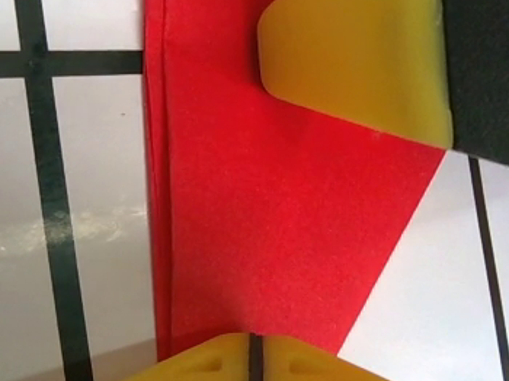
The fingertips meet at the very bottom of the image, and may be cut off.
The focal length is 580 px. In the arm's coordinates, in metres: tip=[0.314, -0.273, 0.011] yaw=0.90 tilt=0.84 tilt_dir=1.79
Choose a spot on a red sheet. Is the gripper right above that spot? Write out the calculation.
Red sheet: pixel (284, 204)
Going straight down, the gripper lands at: (239, 360)
Error right in the image ≈ 0.009 m
Error up in the image ≈ 0.027 m
Image right, in the arm's axes = (cos(yaw), sin(yaw)) = (cos(0.90), sin(0.90)) = (0.622, 0.783)
Image up, in the arm's axes = (-sin(yaw), cos(yaw)) = (-0.783, 0.622)
Move = error right · image right + error up · image up = 0.009 · (0.622, 0.783) + 0.027 · (-0.783, 0.622) = (-0.016, 0.024) m
Goal = tip + move = (0.314, -0.273) + (-0.016, 0.024) = (0.298, -0.249) m
Length of the move = √((-0.016)² + 0.024²) = 0.029 m
Lined up (within 0.02 m)? 0.029 ≥ 0.02, so no
